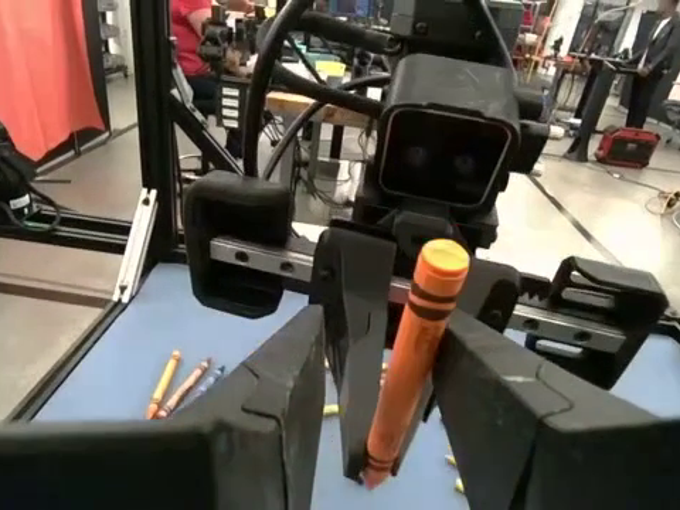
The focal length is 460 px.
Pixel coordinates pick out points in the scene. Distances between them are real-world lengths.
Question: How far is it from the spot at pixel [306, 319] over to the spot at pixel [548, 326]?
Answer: roughly 0.13 meters

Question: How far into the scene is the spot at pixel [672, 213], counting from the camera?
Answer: roughly 3.63 meters

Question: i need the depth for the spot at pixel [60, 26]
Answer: roughly 2.61 meters

